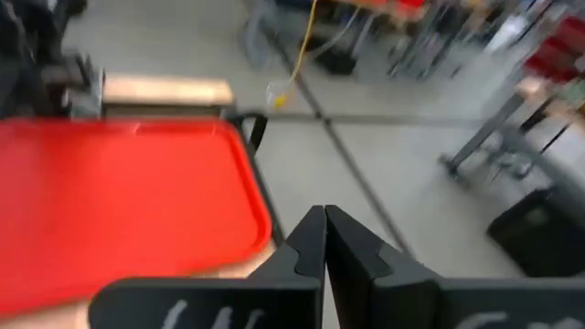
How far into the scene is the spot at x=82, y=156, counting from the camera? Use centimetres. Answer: approximately 54.0 cm
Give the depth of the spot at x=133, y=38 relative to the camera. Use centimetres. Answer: approximately 233.2 cm
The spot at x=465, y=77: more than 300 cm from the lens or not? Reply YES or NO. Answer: YES
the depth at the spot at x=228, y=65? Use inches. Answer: approximately 98.2 in
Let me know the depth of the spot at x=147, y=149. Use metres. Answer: approximately 0.596 m
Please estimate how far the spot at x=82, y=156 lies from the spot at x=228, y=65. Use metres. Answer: approximately 2.134 m
